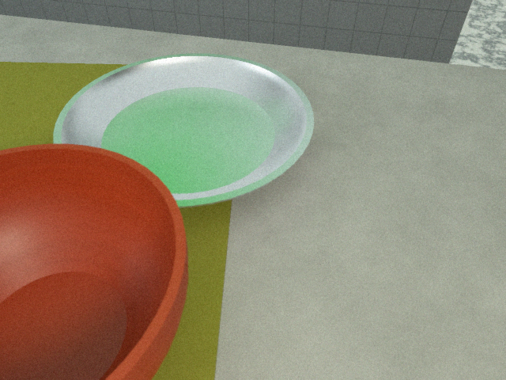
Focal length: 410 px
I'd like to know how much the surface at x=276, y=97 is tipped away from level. 34°
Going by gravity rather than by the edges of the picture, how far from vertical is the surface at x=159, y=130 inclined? 90°
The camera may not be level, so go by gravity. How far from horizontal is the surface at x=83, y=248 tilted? 37°
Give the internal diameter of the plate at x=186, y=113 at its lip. 16.6 centimeters
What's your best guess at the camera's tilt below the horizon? 45°
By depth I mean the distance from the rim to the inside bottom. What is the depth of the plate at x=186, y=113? 1.7 centimeters
